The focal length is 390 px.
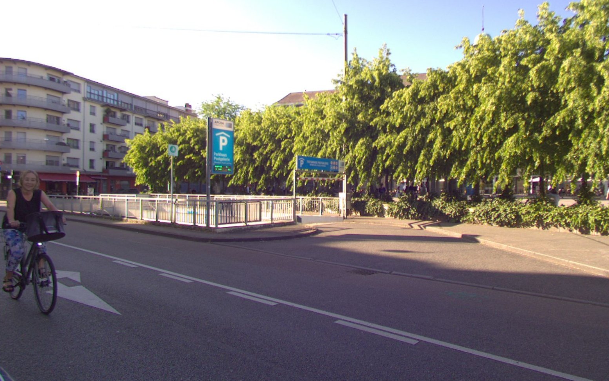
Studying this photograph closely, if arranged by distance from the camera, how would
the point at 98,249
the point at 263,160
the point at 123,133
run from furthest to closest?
the point at 123,133
the point at 263,160
the point at 98,249

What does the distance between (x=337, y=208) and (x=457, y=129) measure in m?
6.93

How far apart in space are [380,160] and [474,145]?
446 centimetres

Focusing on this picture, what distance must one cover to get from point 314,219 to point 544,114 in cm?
1126

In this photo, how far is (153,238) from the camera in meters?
13.5

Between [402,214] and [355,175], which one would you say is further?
[355,175]

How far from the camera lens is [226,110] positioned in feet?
176

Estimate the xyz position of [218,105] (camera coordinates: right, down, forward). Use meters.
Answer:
(-11.34, -10.98, 51.35)

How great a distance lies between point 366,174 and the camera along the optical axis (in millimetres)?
19694

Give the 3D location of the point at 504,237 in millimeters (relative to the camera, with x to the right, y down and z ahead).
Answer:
(6010, 1357, 11681)

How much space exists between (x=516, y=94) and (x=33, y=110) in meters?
60.0

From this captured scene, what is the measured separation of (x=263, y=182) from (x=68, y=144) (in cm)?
4513

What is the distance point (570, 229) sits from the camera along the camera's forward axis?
12634mm

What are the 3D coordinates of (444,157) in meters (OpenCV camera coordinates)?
(5.67, -1.32, 15.69)

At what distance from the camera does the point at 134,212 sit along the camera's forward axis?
680 inches

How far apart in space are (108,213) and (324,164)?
1071 centimetres

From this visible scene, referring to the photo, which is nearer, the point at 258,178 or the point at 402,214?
the point at 402,214

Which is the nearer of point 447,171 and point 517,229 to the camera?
point 517,229

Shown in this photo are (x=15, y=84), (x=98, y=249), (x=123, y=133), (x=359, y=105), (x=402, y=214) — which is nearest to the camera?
(x=98, y=249)

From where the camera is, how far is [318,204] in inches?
956

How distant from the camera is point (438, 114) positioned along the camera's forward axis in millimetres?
15800

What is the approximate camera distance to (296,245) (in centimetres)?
1113

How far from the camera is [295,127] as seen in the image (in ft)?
82.7
